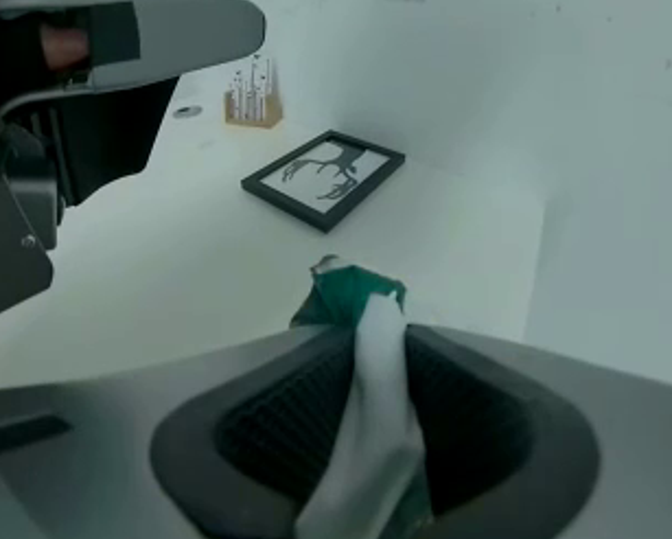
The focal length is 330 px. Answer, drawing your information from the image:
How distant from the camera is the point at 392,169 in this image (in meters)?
0.451

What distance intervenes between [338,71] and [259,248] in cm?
29.7

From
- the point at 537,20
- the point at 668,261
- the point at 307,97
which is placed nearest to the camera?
the point at 537,20

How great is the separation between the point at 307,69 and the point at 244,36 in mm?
428

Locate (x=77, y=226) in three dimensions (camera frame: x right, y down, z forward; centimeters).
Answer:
(-34.1, -3.5, 39.0)

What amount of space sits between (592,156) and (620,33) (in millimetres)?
152

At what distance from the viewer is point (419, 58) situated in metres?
0.359

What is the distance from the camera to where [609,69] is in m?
0.237

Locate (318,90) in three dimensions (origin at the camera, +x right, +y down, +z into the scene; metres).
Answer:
(-0.035, -0.288, 0.486)

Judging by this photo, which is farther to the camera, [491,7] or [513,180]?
[513,180]

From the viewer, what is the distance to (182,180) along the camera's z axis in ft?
1.487

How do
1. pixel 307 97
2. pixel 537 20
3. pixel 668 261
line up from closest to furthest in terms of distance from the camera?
pixel 537 20 < pixel 668 261 < pixel 307 97

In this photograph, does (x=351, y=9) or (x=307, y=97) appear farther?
(x=307, y=97)

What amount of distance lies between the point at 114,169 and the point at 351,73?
15.82 inches

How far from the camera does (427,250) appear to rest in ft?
1.172

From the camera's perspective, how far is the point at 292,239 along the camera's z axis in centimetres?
37.7

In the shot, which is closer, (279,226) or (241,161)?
(279,226)

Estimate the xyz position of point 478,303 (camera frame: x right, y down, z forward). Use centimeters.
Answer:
(13.5, 3.8, 30.9)

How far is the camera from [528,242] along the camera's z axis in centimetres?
35.1

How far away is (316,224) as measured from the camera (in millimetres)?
383

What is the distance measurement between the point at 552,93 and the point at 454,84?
127 mm

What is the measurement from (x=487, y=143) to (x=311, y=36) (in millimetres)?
317

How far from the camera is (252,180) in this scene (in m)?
0.430
